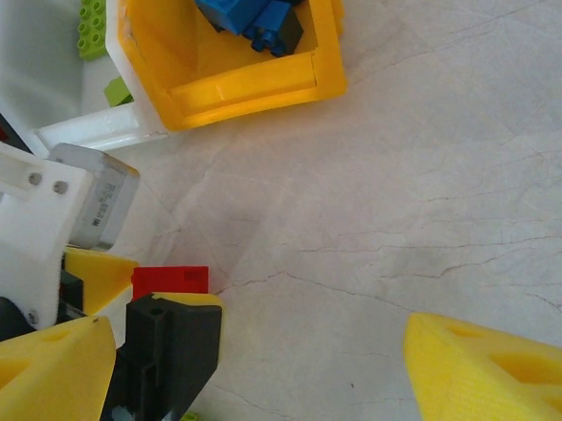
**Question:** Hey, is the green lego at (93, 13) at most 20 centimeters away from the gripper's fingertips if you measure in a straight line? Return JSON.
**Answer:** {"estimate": false}

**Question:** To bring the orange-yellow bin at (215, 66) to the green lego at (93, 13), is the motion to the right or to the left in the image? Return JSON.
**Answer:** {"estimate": "left"}

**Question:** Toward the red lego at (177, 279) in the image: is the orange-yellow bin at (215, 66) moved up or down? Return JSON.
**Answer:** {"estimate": "down"}

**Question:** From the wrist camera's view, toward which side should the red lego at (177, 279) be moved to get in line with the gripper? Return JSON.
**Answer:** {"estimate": "right"}

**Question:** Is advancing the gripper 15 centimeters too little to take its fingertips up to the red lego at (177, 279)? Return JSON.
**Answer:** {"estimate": false}

